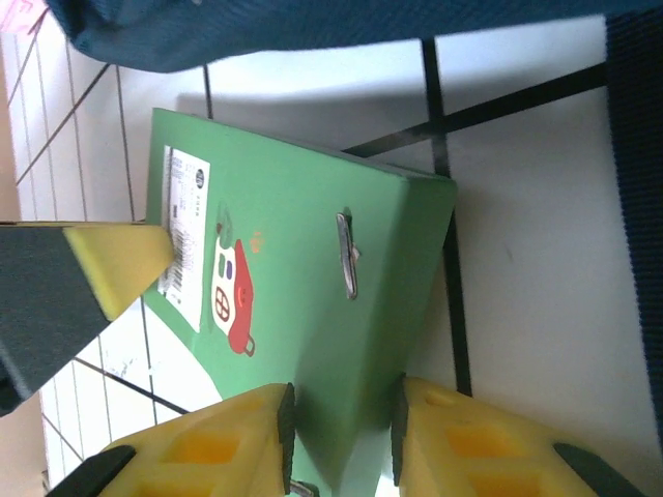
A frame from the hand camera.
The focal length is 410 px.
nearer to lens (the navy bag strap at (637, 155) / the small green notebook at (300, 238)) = The navy bag strap
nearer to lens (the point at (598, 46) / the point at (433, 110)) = The point at (598, 46)
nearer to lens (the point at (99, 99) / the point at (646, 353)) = The point at (646, 353)
